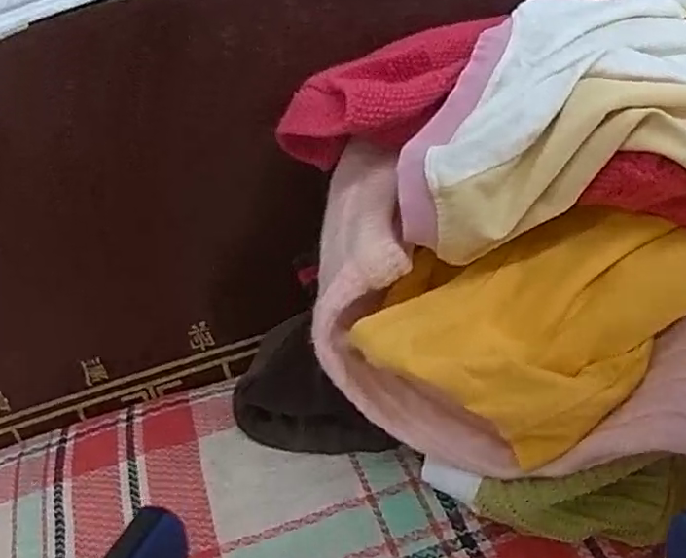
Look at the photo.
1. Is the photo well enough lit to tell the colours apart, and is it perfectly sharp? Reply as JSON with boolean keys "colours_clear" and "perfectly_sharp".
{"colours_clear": true, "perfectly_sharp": false}
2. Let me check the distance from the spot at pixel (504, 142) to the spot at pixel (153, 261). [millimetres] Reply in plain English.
approx 214 millimetres
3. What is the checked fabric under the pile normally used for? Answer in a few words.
Covering a bed
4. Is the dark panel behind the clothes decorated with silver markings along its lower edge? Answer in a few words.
No, the markings are gold.
